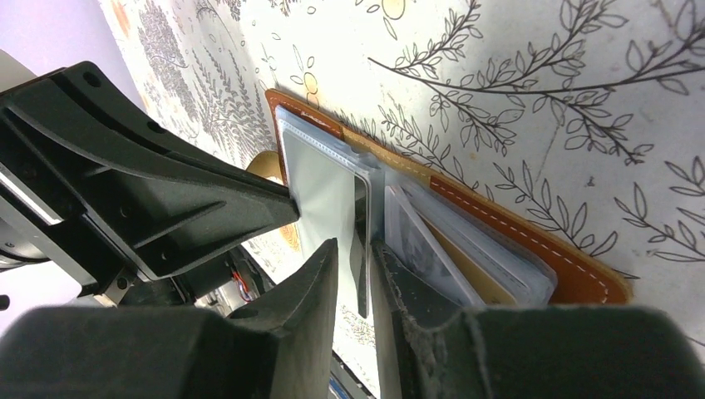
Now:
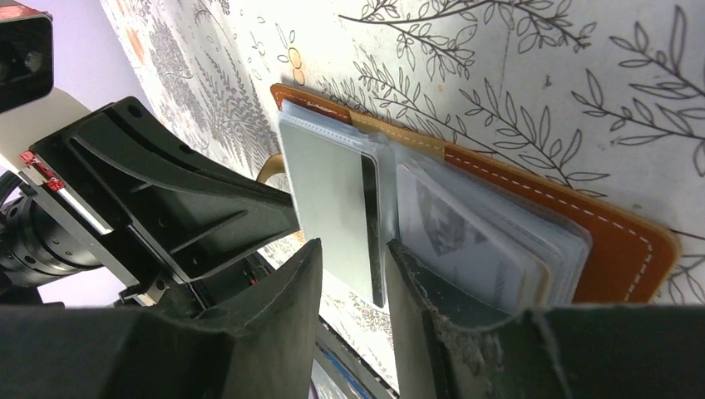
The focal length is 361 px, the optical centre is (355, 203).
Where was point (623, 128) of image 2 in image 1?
[662, 243]
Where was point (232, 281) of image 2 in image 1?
[213, 271]
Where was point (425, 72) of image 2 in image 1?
[458, 137]
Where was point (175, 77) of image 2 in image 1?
[166, 62]
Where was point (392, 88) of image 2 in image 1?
[419, 141]
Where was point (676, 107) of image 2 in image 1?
out of view
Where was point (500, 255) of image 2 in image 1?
moved
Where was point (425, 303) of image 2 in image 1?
on the gripper
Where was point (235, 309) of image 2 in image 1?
on the gripper
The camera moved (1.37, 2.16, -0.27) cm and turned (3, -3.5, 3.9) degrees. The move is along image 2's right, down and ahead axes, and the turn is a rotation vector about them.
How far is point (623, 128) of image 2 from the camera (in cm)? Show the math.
In image 1: (662, 243)
Lens distortion: small
Corrected for the turn = (662, 243) rotated by (-3, 3.5, -3.9) degrees = (707, 242)
Parallax in y = 242 − 128 = 114 px
Pixels from centre = 242 − 203 = 39 px
Depth = (focal length × move down − pixels from centre × move ahead) ÷ parallax = (361 × 2.16 − 39 × (-0.27)) ÷ 114 = (779.76 − (-10.53)) ÷ 114 = 790.29 ÷ 114 = 6.9 cm
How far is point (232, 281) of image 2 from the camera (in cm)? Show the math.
In image 1: (213, 271)
Lens distortion: small
Corrected for the turn = (213, 271) rotated by (-3, 3.5, -3.9) degrees = (242, 298)
Parallax in y = 298 − 281 = 17 px
Pixels from centre = 298 − 203 = 95 px
Depth = (focal length × move down − pixels from centre × move ahead) ÷ parallax = (361 × 2.16 − 95 × (-0.27)) ÷ 17 = (779.76 − (-25.65)) ÷ 17 = 805.41 ÷ 17 = 47.4 cm
